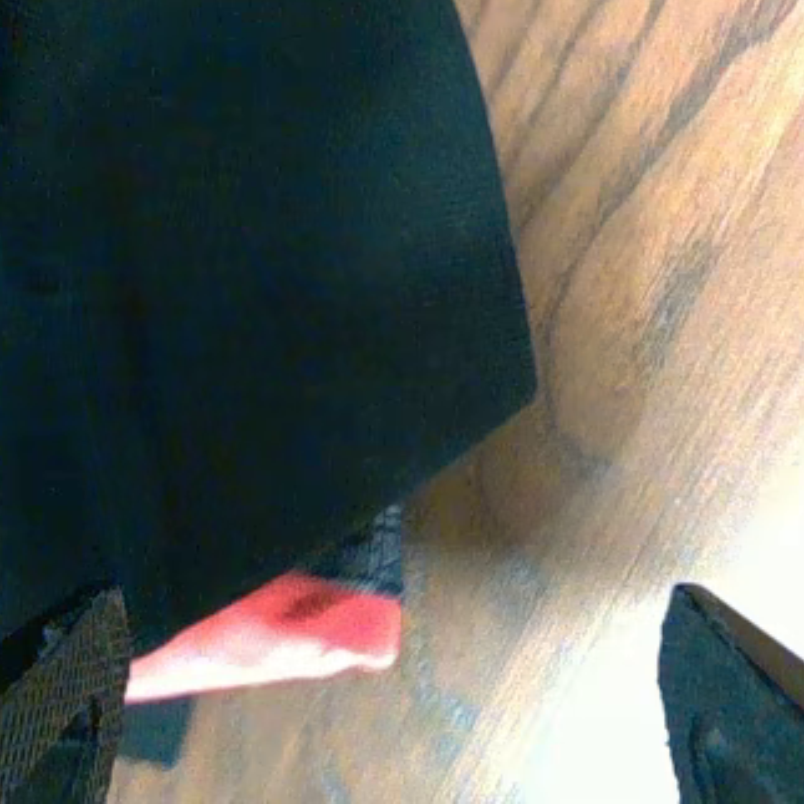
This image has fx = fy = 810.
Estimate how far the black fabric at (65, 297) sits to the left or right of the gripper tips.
left by 51 mm
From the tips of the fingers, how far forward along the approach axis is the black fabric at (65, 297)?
46 mm
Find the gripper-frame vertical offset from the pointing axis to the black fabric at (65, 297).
up by 27 mm
